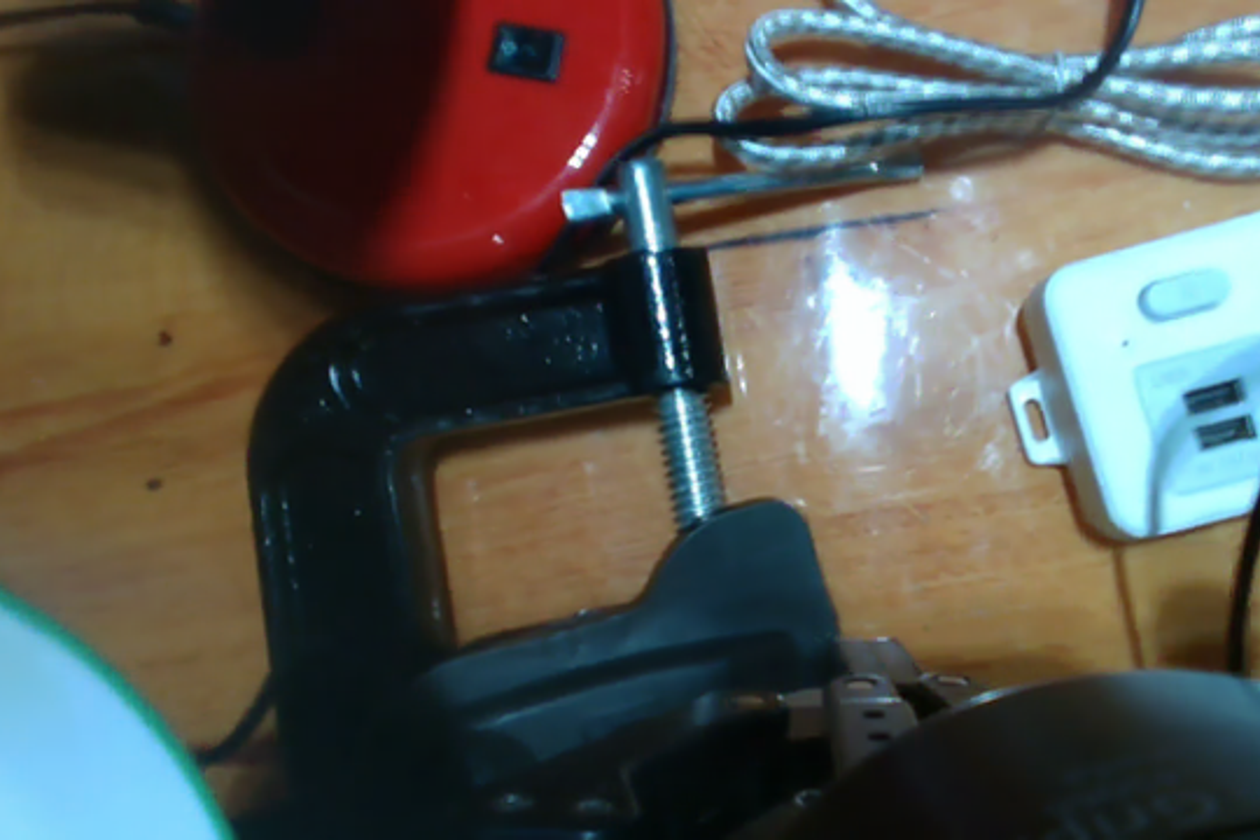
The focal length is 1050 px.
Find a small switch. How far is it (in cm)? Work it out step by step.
Pixel: (1188, 292)
Edge pixels: (1142, 306), (1230, 282)
Apparent size = sqrt((1230 - 1142)^2 + (306 - 282)^2) = 91 px
Physical size ≈ 2.1 cm
Depth = focal length * physical size / apparent size = 1050 * 2.1 / 91 = 24.2 cm
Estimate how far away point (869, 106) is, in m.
0.268
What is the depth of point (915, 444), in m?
0.292
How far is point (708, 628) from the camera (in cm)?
25.9
